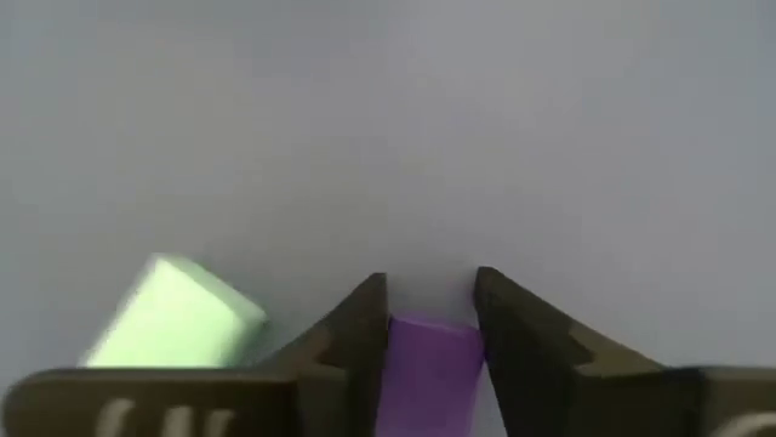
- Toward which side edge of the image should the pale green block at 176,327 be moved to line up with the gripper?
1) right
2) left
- 1)
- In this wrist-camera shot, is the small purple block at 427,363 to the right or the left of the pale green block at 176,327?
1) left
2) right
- 2)
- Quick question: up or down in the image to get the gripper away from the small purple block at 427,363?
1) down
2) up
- 2)
